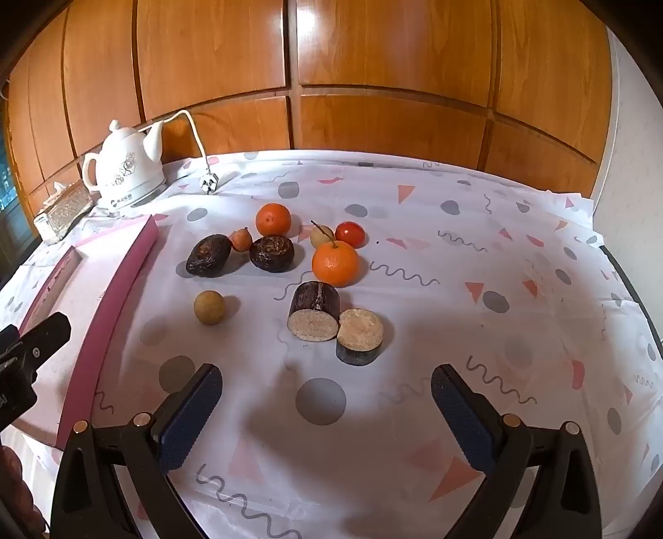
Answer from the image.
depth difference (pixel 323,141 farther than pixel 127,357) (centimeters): 28
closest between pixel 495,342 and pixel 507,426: pixel 507,426
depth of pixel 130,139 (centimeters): 31
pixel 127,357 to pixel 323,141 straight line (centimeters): 47
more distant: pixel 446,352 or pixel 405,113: pixel 405,113
